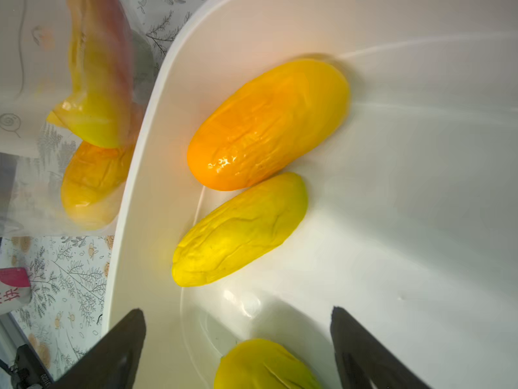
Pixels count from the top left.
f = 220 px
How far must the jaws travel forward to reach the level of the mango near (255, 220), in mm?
63 mm
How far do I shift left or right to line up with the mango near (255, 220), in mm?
14 mm to the right
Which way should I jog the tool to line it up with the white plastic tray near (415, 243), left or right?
right
